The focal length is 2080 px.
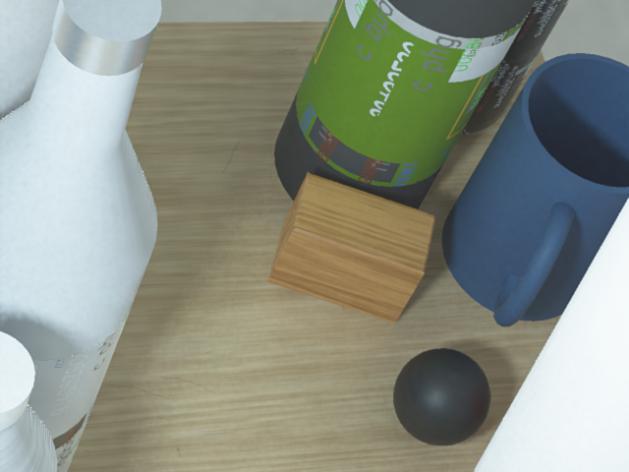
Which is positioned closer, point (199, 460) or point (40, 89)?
point (40, 89)

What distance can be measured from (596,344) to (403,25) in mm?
320

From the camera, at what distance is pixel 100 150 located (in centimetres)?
65.9

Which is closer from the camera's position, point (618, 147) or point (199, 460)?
point (199, 460)

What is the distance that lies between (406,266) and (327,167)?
63 millimetres

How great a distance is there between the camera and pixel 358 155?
927mm

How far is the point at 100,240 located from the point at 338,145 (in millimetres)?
262

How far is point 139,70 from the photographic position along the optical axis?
63.7 centimetres

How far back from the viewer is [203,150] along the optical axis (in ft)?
3.21

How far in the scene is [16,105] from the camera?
73.4cm

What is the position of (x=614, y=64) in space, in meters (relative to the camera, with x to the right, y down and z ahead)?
(0.134, -0.076, 0.927)

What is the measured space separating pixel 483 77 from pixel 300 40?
16.3 centimetres

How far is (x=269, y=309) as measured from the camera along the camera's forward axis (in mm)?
939

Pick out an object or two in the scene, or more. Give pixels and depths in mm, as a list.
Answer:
- block (352, 248): 913 mm

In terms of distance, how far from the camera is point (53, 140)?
654mm

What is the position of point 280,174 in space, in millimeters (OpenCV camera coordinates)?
(-16, -29, 978)

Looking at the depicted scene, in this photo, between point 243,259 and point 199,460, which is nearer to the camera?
point 199,460

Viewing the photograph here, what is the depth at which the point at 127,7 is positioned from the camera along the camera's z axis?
619 mm
